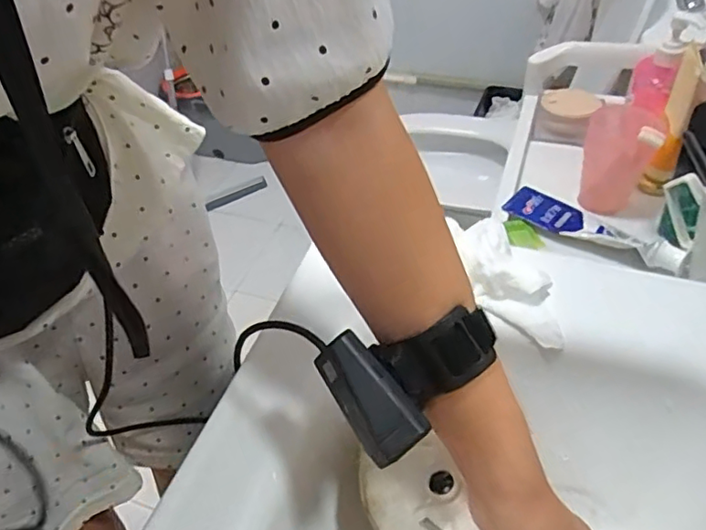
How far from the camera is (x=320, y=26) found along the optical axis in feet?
0.877

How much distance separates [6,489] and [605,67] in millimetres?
941

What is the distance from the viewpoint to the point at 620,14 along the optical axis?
1270mm

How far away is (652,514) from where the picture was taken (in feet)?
1.438

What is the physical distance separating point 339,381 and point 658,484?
278 mm

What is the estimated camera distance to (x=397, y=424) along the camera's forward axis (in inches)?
12.34

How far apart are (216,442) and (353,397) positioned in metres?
0.130

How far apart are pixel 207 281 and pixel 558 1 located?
3.963 ft

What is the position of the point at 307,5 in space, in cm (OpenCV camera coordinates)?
(-2.1, -11.7, 26.0)

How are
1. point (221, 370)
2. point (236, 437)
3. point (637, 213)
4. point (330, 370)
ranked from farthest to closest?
point (637, 213) > point (221, 370) > point (236, 437) > point (330, 370)

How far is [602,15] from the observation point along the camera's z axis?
1323 millimetres

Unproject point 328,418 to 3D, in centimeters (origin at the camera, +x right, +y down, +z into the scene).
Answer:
(-1.8, 11.1, 42.3)

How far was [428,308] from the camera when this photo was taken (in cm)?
31.9

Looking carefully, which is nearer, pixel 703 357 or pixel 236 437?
pixel 236 437

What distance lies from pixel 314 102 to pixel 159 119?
9.73 inches

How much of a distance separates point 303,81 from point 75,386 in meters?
0.420

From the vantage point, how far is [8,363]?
17.68 inches

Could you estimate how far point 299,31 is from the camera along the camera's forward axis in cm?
26.5

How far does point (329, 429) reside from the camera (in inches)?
16.63

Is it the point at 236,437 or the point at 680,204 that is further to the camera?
the point at 680,204

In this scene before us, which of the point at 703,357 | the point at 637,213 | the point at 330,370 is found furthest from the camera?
the point at 637,213

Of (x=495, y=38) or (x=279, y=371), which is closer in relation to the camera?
(x=279, y=371)

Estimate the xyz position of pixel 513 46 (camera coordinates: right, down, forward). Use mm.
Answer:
(460, -628, 1682)
